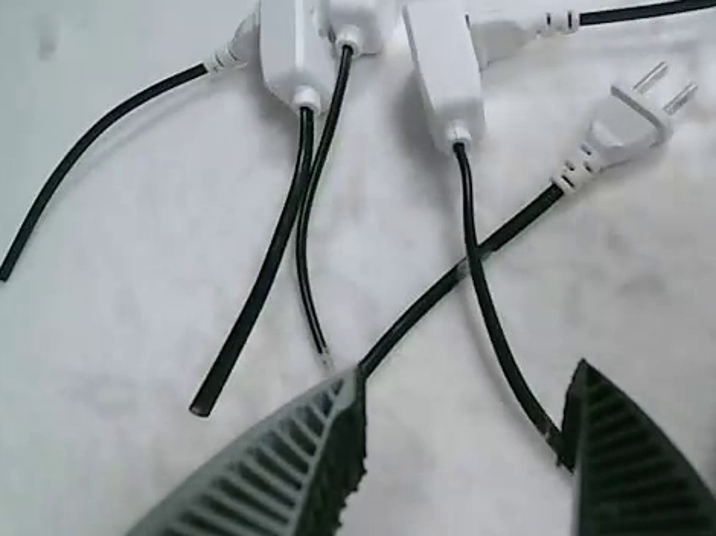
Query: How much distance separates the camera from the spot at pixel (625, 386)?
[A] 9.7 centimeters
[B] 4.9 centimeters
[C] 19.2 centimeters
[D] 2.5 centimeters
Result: [C] 19.2 centimeters
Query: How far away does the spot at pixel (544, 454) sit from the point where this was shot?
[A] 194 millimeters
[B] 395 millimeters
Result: [A] 194 millimeters
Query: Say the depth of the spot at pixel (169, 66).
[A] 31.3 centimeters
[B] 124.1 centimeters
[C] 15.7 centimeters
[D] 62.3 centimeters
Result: [A] 31.3 centimeters
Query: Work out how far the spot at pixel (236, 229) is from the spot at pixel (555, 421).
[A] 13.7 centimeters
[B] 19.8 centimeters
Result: [A] 13.7 centimeters
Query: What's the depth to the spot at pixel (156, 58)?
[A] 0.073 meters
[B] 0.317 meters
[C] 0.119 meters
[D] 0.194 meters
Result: [B] 0.317 meters
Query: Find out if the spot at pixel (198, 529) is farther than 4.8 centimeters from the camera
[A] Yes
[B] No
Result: [A] Yes
